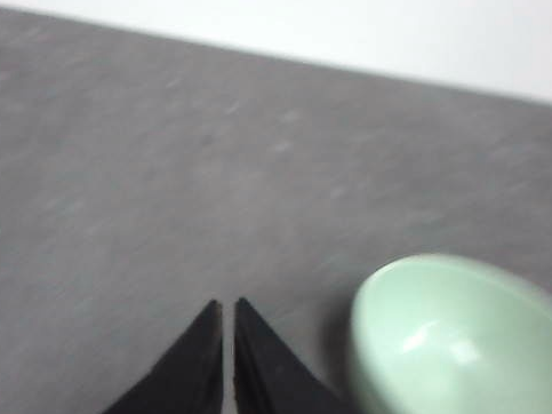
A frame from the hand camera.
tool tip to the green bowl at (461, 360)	24cm
